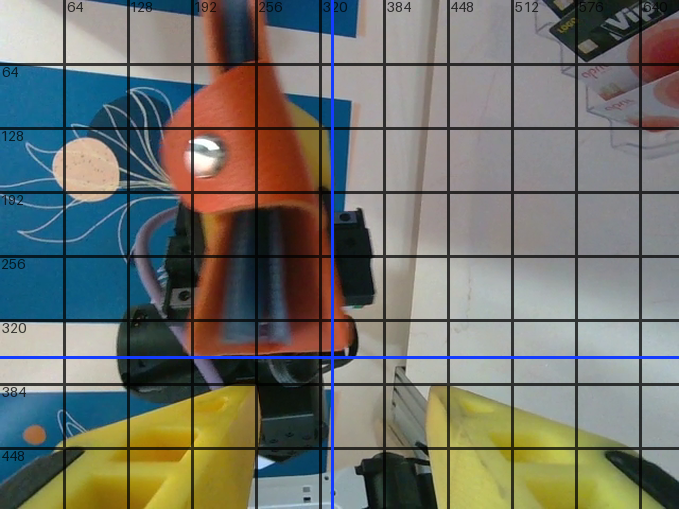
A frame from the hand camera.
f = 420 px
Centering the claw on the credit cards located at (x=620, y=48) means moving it 6.6 in to the right and 2.8 in up.
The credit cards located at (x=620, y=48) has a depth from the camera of 9.8 in.
